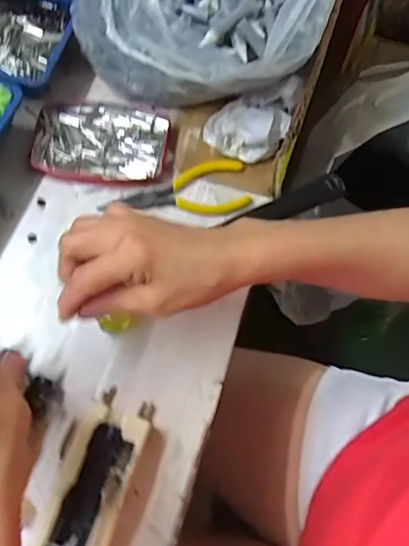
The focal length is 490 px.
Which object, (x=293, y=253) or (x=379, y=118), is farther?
(x=379, y=118)

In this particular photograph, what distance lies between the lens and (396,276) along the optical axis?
343 millimetres

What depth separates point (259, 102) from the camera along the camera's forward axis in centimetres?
44.5

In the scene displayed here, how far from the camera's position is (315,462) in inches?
18.01

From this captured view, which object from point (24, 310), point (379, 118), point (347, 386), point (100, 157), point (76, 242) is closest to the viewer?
point (76, 242)

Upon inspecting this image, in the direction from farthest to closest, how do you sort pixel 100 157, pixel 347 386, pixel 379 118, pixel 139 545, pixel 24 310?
pixel 379 118
pixel 347 386
pixel 100 157
pixel 24 310
pixel 139 545

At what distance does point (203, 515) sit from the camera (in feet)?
1.66

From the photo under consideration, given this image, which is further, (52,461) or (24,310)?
(24,310)

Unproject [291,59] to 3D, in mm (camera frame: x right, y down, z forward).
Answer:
(66, -163, 358)

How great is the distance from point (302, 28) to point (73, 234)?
232mm

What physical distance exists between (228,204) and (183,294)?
14.5 centimetres

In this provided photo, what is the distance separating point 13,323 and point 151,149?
0.617 feet

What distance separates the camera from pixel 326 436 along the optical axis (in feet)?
1.50

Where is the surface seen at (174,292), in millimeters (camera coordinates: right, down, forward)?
(-18, 10, 296)

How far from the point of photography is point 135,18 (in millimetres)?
355

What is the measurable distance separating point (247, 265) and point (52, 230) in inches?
7.66

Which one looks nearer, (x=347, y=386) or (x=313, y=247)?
(x=313, y=247)

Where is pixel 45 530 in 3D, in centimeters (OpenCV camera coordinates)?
(-9.6, 15.1, 31.7)

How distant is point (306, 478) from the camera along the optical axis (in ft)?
1.51

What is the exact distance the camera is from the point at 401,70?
0.57 metres

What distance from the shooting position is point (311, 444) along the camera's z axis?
0.46 meters

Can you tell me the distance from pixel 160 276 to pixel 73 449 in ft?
0.44

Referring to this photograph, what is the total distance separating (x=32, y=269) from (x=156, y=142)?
0.510 ft
